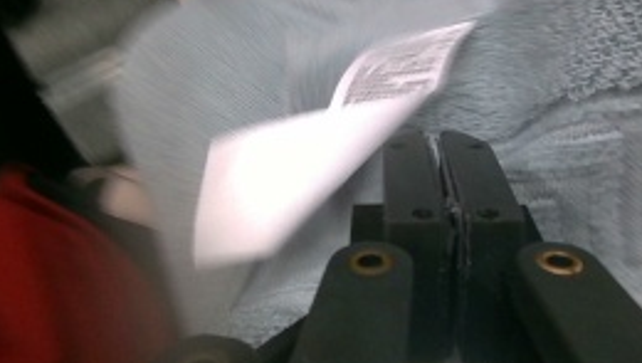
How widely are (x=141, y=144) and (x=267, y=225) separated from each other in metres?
0.09

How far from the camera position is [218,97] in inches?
9.29

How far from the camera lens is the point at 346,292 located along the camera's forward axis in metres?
0.07

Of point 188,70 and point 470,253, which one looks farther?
point 188,70

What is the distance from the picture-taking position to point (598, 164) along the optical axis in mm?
144

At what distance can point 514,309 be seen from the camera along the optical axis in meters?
0.08

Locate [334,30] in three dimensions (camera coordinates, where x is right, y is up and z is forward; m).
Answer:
(0.006, 0.067, 0.234)

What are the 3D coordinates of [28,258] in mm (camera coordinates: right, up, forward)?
(-114, -30, 229)

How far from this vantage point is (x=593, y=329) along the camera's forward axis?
0.06 m

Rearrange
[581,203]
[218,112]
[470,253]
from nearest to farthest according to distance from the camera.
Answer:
1. [470,253]
2. [581,203]
3. [218,112]

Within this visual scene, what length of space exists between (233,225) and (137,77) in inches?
4.23

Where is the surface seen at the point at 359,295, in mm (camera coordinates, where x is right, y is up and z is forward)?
(5, -14, 68)

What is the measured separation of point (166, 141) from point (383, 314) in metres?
0.18

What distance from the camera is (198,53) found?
0.25 m

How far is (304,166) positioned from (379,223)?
0.310 feet

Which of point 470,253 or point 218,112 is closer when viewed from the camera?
point 470,253

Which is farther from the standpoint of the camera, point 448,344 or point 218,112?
point 218,112

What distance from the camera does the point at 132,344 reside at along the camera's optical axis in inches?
8.56

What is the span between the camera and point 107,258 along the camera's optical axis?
0.24 meters

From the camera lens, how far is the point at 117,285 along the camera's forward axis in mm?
235

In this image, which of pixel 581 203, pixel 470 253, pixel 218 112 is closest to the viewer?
pixel 470 253

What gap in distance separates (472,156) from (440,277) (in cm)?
3.3

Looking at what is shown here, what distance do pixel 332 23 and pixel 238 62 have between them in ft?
0.15
